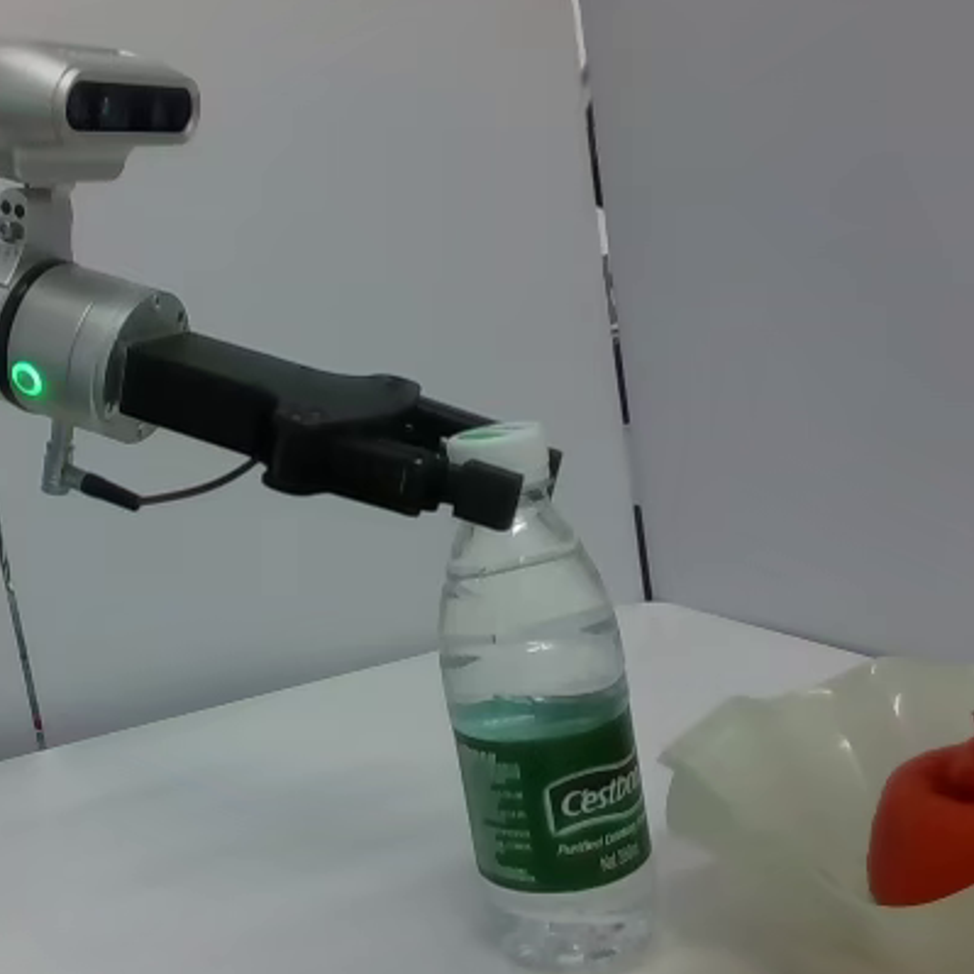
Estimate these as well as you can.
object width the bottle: 6.1 cm
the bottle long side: 18.6 cm
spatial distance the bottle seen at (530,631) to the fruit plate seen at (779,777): 13.9 cm
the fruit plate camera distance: 55.7 cm
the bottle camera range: 48.7 cm
